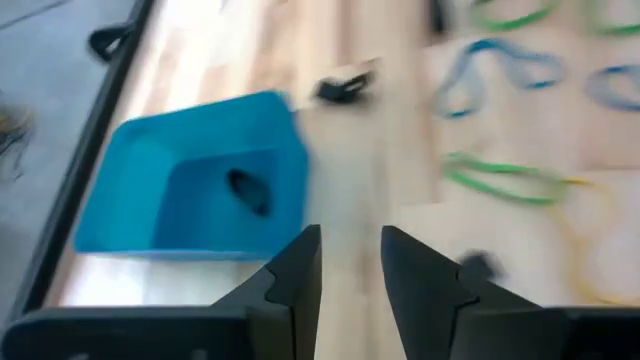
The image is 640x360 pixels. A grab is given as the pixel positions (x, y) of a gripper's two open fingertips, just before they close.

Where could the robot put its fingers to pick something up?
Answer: [[343, 79], [343, 111]]

